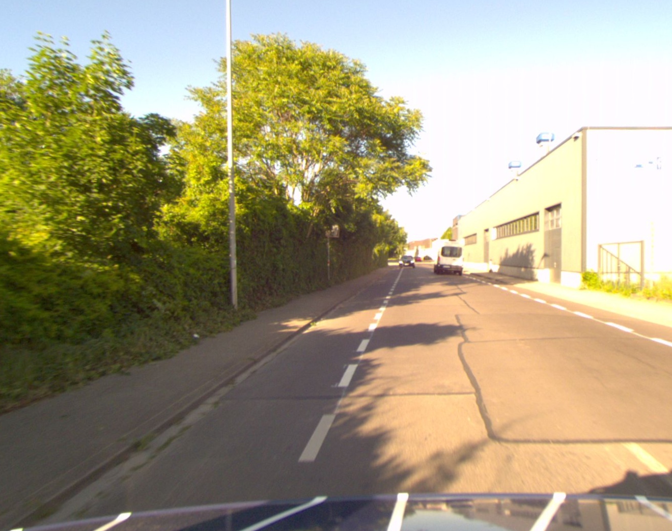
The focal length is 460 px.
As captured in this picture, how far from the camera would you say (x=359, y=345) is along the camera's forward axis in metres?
8.47

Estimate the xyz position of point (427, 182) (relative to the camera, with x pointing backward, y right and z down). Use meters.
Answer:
(-16.97, 3.51, -3.10)

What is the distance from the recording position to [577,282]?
20.3 meters

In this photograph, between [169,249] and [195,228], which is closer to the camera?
[169,249]

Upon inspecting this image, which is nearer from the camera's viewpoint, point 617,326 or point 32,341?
point 32,341

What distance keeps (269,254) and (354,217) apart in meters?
7.90

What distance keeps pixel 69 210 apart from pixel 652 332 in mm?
10506

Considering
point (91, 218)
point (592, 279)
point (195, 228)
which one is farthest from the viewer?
point (592, 279)

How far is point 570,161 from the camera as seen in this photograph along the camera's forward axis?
68.8ft

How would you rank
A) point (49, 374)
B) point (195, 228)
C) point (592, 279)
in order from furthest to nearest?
point (592, 279)
point (195, 228)
point (49, 374)

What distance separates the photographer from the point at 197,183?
44.0 ft

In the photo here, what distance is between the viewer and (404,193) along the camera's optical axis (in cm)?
1885

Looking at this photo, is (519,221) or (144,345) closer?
(144,345)

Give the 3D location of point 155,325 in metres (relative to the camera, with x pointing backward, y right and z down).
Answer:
(-8.13, -2.87, 0.97)

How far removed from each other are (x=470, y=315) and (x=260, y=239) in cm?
649

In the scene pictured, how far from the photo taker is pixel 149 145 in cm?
906

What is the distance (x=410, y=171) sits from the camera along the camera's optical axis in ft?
61.2

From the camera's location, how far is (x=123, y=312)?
815 cm

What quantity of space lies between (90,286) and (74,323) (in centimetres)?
73

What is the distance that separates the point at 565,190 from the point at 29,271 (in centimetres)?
2191

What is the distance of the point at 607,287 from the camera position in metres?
17.6

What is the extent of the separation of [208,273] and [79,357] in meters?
4.64

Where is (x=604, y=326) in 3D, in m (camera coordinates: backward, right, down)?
(-8.99, 5.64, 1.28)
